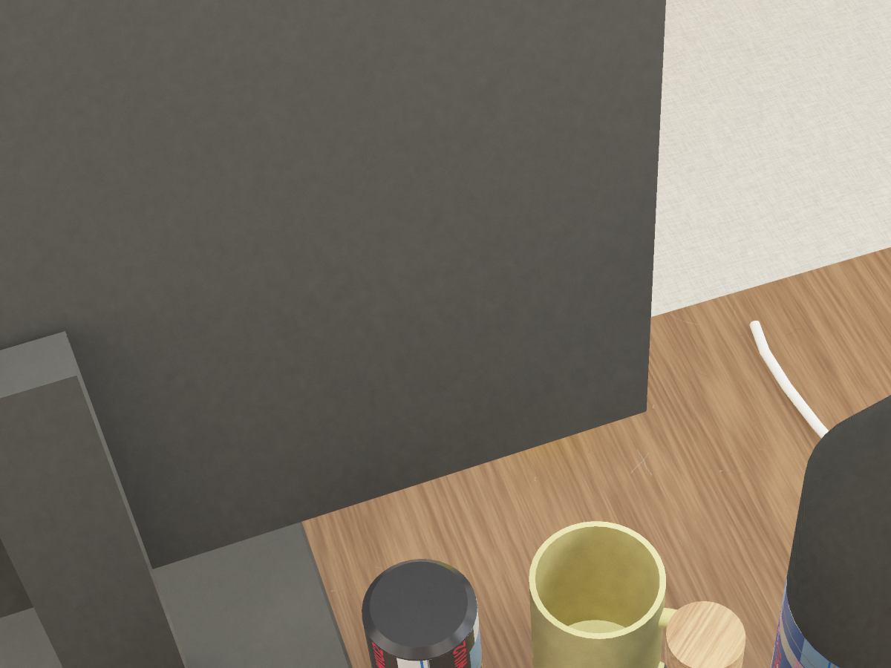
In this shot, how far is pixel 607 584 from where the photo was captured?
2.879 feet

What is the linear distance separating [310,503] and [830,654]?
0.27m

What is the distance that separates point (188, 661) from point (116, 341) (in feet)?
0.83

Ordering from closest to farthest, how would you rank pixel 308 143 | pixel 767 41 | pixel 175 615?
pixel 308 143 < pixel 175 615 < pixel 767 41

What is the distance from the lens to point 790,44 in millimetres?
2561

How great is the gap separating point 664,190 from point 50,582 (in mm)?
1709

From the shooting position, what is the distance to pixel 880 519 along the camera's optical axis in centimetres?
64.4

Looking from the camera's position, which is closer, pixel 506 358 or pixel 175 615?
pixel 506 358

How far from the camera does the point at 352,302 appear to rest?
744mm

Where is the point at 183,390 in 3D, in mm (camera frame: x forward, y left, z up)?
(749, 116, -25)

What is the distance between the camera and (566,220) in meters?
0.75

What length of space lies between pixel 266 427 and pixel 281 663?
0.558ft

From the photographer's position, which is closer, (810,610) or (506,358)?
(810,610)

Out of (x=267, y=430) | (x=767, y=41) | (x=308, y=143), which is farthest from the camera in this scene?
(x=767, y=41)

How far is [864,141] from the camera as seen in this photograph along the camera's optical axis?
2418 mm

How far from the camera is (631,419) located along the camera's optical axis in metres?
1.00

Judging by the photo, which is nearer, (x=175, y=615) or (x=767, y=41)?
(x=175, y=615)

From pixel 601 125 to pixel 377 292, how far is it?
0.12 meters

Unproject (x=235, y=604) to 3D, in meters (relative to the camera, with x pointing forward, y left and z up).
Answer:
(0.920, 0.114, -0.147)

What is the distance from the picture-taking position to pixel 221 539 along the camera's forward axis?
0.84 meters

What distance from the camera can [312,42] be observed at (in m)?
0.63

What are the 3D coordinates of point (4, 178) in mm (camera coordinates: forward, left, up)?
(629, 164, 58)

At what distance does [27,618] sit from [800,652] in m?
0.43
